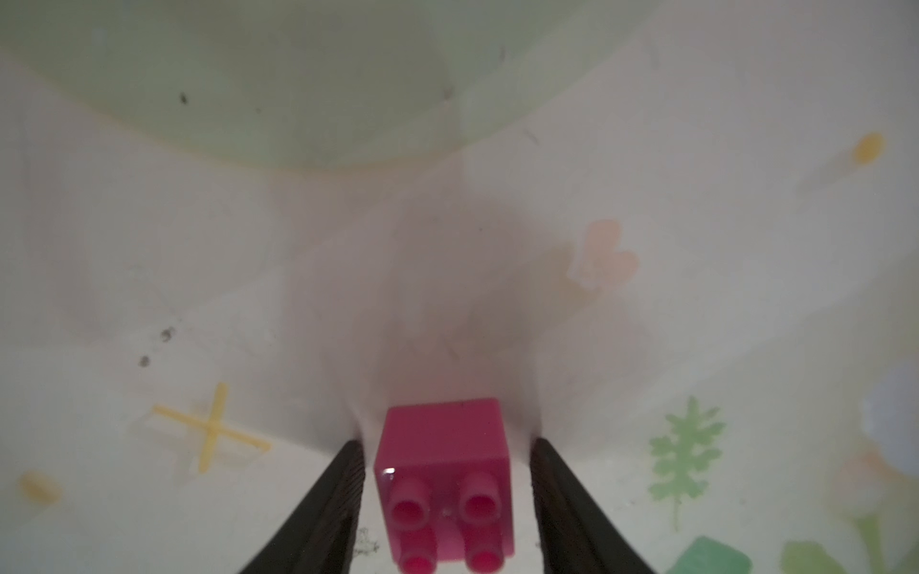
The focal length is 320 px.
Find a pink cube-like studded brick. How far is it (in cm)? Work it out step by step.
Pixel: (442, 467)
Opposite edges: (380, 495), (509, 484)
Apparent span = √((509 − 380)² + (495 − 484)²) = 129 px
Physical span ≈ 3.0 cm
Depth = focal length × physical span / apparent span = 320 × 3.0 / 129 = 7.4 cm
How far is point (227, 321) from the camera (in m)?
0.085
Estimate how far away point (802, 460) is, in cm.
10.0
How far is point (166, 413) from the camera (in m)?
0.094
